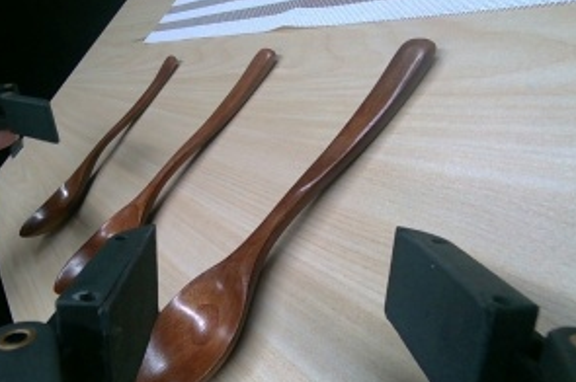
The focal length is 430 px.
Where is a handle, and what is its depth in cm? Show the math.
Position in the image: (407, 71)
Opposite edges: (249, 264), (429, 41)
Size in pixels = sqrt((429 - 249)**2 + (264 - 41)**2) = 287 px
Real size ~ 11.1 cm
Distance = focal length * real size / size in pixels = 430 * 11.1 / 287 = 16.6 cm
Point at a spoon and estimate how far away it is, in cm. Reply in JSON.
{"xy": [200, 324], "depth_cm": 16.0}
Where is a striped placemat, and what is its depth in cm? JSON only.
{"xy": [209, 14], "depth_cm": 35.3}
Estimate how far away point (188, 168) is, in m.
0.249
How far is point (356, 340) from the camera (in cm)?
13.0
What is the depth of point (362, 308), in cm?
13.4
